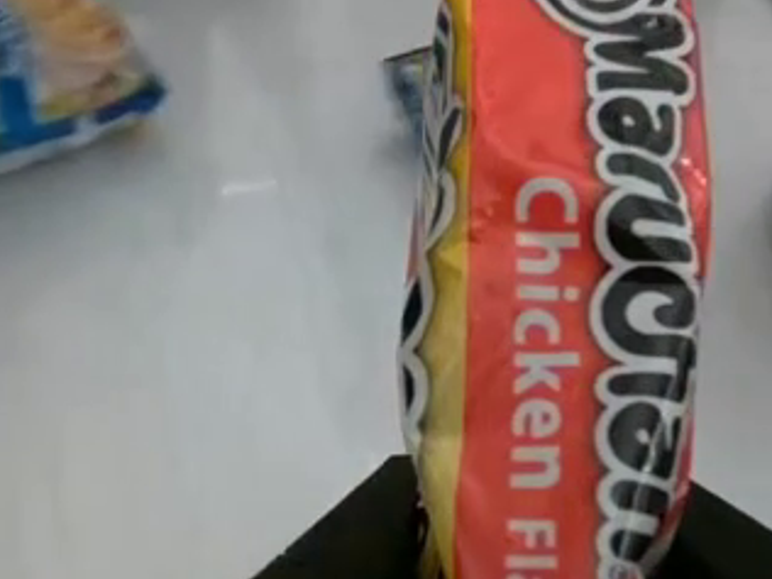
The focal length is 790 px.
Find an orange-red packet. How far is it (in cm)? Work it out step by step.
Position in the image: (560, 233)
Endpoints: (401, 344), (695, 344)
Apparent span = 695 - 401 = 294 px
Physical span ≈ 2.6 cm
Depth = focal length · physical span / apparent span = 790 · 2.6 / 294 = 7.0 cm
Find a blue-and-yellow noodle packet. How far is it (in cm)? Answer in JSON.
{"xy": [23, 76], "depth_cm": 34.8}
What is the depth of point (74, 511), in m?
0.291
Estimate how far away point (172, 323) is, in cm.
33.7
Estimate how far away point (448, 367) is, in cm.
6.9
